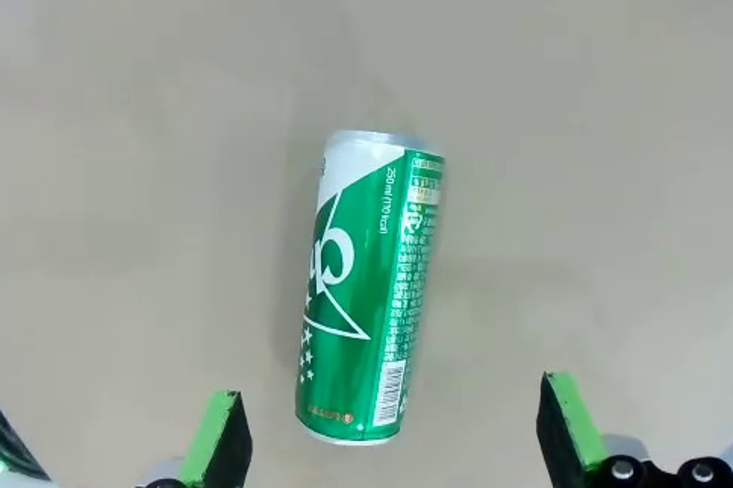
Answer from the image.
the can real-world length - 13.7 cm.
larger camera distance the can or the table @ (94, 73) - The table.
